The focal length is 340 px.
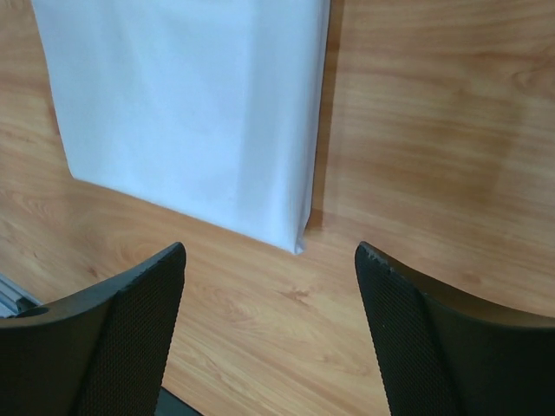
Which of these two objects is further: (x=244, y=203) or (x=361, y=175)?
(x=244, y=203)

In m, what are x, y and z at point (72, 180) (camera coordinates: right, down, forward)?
(-0.205, -0.026, 0.339)

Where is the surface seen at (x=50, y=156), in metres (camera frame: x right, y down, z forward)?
(-0.232, -0.052, 0.346)

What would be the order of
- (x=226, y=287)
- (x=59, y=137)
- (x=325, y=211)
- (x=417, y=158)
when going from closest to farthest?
(x=417, y=158) < (x=325, y=211) < (x=226, y=287) < (x=59, y=137)

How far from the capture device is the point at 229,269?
264 millimetres

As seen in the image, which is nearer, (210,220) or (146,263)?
(146,263)

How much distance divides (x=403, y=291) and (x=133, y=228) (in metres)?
0.272

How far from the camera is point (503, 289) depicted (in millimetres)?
168

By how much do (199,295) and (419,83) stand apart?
0.770ft

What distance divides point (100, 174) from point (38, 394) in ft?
0.826

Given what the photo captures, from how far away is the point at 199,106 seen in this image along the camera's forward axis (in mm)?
213

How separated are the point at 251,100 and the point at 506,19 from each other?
12.3 cm

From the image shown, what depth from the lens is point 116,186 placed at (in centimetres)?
27.5

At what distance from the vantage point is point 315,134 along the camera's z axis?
186mm

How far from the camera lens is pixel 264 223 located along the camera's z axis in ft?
0.669

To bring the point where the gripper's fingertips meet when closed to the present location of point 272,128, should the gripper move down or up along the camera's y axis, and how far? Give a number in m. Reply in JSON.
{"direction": "up", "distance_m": 0.064}

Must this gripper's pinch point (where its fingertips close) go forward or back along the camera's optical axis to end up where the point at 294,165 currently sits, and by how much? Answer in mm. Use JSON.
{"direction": "forward", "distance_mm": 38}

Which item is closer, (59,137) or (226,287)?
(226,287)

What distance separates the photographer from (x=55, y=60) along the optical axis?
0.876 feet

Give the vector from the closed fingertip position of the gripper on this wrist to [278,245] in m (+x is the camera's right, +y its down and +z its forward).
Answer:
(0.004, 0.004, 0.057)

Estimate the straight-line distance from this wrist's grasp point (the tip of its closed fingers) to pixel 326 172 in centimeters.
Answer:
7.0

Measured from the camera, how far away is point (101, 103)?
25.9cm

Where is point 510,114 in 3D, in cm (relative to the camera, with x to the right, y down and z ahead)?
(10.3, -4.0, 14.4)

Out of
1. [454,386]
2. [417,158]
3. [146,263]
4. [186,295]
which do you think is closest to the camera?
[454,386]

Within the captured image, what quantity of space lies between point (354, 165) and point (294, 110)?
45mm

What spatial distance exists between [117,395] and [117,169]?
21.7cm

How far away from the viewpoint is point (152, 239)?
0.302 metres
